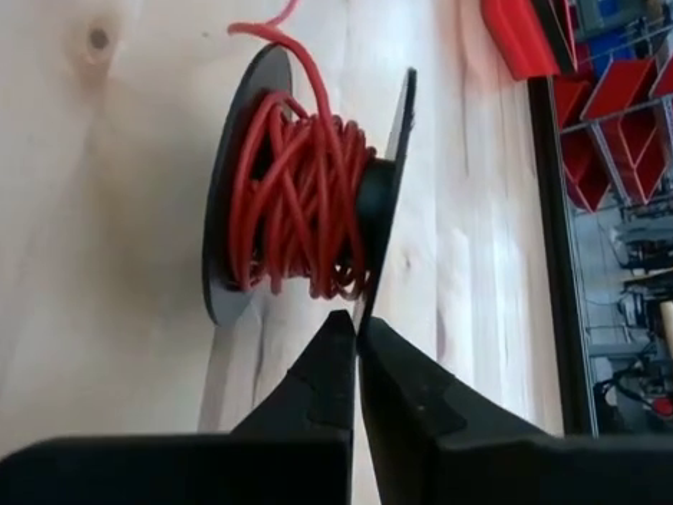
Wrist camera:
Q1. Please determine how far apart pixel (108, 26) and pixel (88, 322) are. In centimeters, please. Number only.
A1. 7.5

Q2. What's the spatial distance between pixel (561, 112) and pixel (349, 30), in centimeters? Number only.
A2. 303.5

Q3. Could you work out the distance between pixel (261, 96) and pixel (63, 157), in centimeters? Number only.
A3. 4.7

Q4. From this vantage point, how far off is pixel (261, 96), in centimeters? Number only.
A4. 9.8

Q5. Could you check which is nearer to the camera, pixel (62, 266) or pixel (561, 112)?
A5. pixel (62, 266)

Q6. distance from camera to pixel (63, 157), in centimeters? Number only.
A6. 10.1

Q7. Tell which is farther away: pixel (108, 26) or pixel (349, 30).
A7. pixel (349, 30)

